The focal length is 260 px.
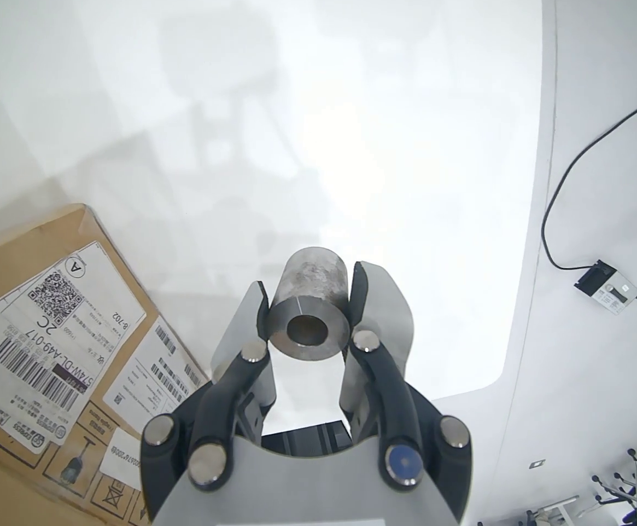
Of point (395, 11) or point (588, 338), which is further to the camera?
point (588, 338)

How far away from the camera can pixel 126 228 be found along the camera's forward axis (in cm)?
21.6

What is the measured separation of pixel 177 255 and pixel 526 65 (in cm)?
30.4

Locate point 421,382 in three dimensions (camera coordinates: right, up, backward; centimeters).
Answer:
(12.8, -15.3, -32.6)

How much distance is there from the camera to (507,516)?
2.133 metres

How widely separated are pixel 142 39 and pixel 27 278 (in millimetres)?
160

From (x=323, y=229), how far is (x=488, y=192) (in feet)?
0.461

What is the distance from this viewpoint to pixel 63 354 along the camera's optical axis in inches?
6.06

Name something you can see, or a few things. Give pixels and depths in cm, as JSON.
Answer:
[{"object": "short hollow metal cylinder", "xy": [314, 311], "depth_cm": 10.5}]

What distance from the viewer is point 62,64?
15.7cm

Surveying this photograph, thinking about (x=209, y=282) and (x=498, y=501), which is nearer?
(x=209, y=282)

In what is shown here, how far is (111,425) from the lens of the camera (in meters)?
0.173

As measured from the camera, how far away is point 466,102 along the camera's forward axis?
0.599 ft

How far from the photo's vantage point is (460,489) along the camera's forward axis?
0.058 meters

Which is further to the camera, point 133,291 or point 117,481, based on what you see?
point 133,291

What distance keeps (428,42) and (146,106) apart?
19.0cm

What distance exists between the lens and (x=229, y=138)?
0.615 ft

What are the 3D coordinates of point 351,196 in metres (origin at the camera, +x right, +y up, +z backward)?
(0.026, 0.051, -0.213)
